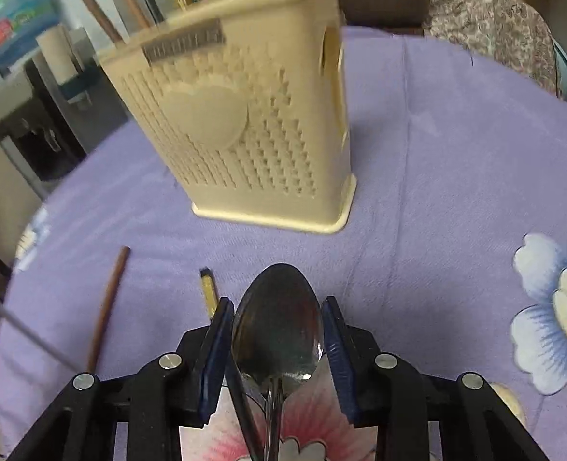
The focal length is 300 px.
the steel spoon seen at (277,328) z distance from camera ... 12 centimeters.
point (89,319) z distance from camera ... 20 centimeters.
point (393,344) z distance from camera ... 15 centimeters.
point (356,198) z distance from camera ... 22 centimeters.
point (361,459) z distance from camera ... 11 centimeters.
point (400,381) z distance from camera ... 7 centimeters.
